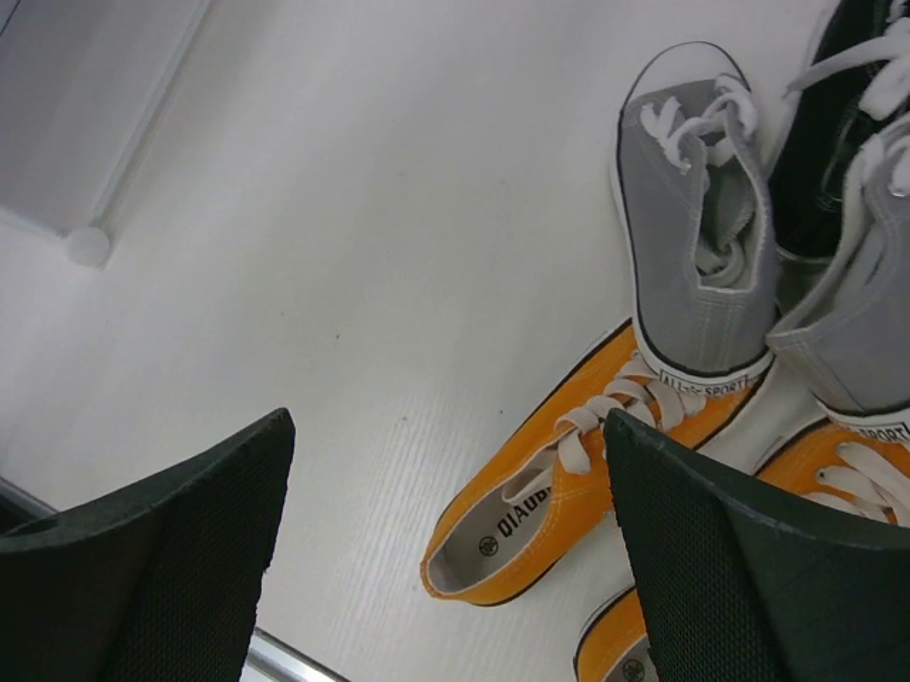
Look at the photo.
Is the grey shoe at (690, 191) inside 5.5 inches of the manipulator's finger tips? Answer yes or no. No
